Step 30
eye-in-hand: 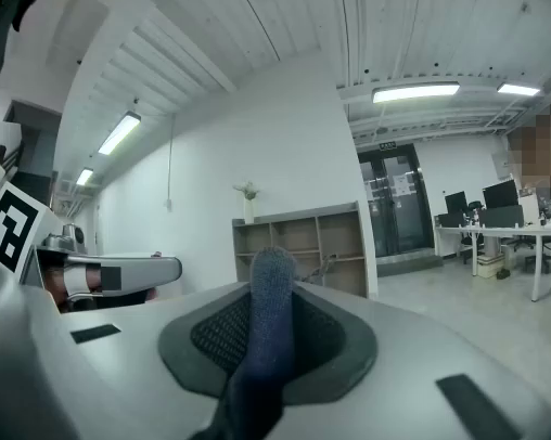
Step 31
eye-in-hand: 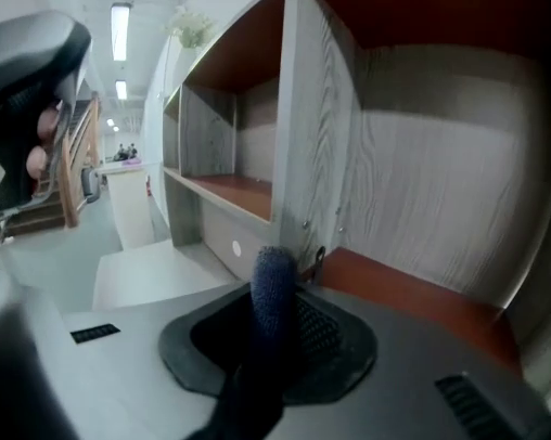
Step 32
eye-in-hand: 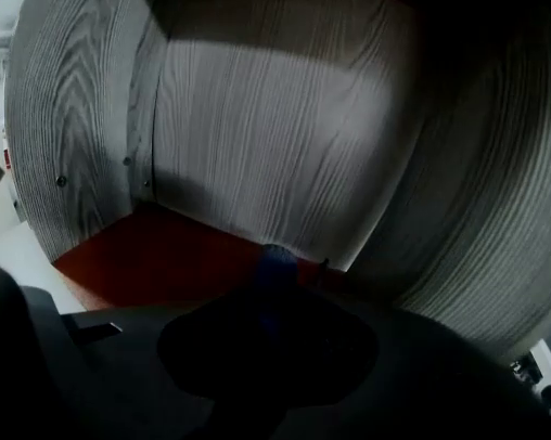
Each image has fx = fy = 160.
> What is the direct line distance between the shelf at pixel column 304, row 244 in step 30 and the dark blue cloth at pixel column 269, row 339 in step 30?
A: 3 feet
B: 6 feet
A
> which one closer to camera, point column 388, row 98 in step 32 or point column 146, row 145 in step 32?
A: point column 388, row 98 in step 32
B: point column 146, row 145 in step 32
A
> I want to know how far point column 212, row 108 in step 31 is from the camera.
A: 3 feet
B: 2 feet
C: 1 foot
C
